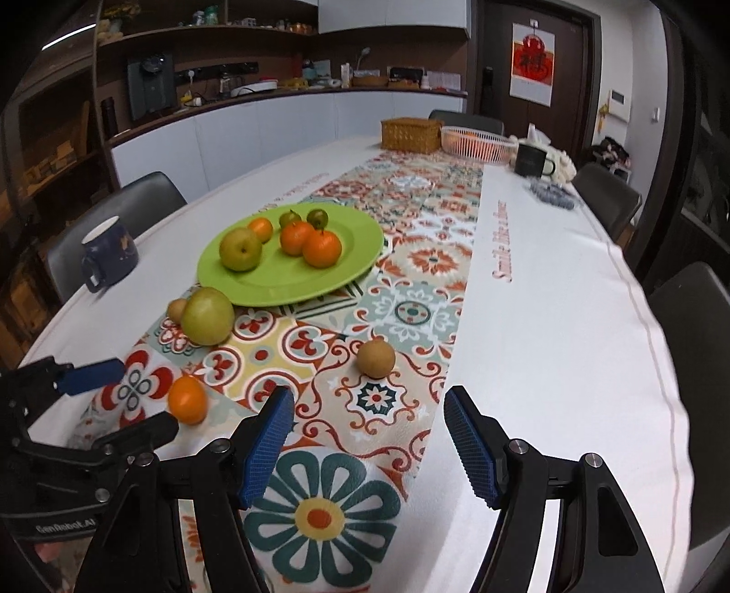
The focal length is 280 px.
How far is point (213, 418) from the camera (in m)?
0.17
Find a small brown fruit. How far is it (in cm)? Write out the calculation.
Location: (376, 355)
Endpoints: (359, 349), (393, 367)
Size in pixels = √((393 − 359)² + (367 − 349)²) = 38 px
Physical size ≈ 2.7 cm
Depth = focal length × physical size / size in pixels = 280 × 2.7 / 38 = 19.9 cm
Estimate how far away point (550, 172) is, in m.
0.61
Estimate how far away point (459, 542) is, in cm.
11.6
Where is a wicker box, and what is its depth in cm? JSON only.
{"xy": [411, 134], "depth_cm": 70.3}
